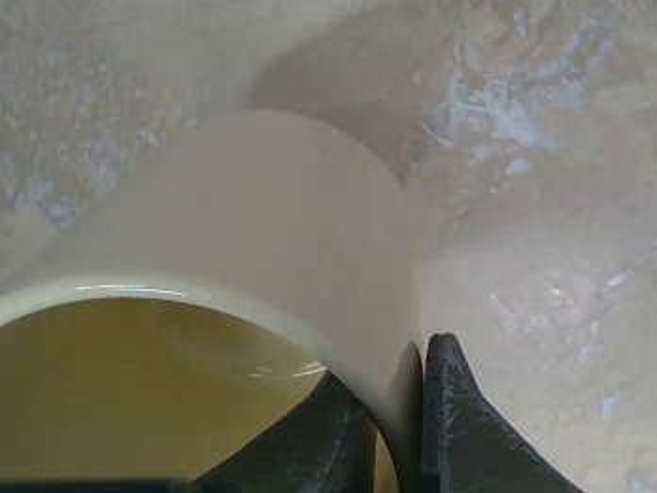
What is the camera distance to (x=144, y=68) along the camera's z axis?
0.258 metres

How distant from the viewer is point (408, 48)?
230 mm

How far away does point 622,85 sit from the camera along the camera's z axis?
0.216 metres

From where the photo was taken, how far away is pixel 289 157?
0.506ft

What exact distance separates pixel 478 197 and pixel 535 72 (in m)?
0.046

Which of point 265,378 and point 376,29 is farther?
point 376,29

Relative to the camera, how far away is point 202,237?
0.382ft

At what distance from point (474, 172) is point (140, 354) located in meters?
0.122

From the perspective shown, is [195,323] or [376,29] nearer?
[195,323]

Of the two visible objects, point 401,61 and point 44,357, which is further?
point 401,61

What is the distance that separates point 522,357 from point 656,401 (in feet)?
0.171

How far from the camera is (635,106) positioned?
21.7cm

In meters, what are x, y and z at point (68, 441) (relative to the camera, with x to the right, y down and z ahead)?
(-0.050, 0.038, 0.155)

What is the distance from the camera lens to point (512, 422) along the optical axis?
0.275 metres

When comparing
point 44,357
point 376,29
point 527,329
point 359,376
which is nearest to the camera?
point 359,376

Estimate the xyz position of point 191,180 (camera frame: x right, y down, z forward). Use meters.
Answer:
(-0.024, -0.012, 0.137)

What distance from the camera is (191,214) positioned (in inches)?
4.86

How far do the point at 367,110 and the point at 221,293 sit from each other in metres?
0.150

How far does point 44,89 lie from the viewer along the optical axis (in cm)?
27.2

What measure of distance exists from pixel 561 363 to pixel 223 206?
17.4 cm

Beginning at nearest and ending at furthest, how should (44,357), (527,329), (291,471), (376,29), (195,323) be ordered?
(291,471), (44,357), (195,323), (376,29), (527,329)

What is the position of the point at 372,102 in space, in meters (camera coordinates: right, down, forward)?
(0.015, -0.047, 0.241)
